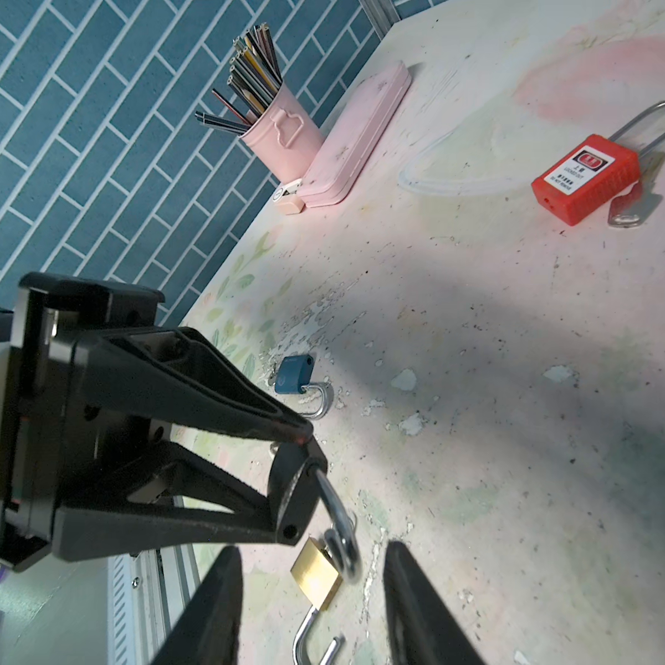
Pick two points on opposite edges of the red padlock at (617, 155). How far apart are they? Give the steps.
Physical size ≈ 3.3 cm
Edges: (605, 138), (635, 181)
Size in pixels = sqrt((635 - 605)^2 + (181 - 138)^2) = 52 px
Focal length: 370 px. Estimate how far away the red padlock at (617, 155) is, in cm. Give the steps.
Distance from the camera = focal length * physical size / size in pixels = 370 * 3.3 / 52 = 23.5 cm
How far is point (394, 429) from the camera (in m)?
0.276
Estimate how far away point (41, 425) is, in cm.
12.5
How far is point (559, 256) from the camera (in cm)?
25.2
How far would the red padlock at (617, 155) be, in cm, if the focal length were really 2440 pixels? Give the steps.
Distance from the camera = focal length * physical size / size in pixels = 2440 * 3.3 / 52 = 154.8 cm
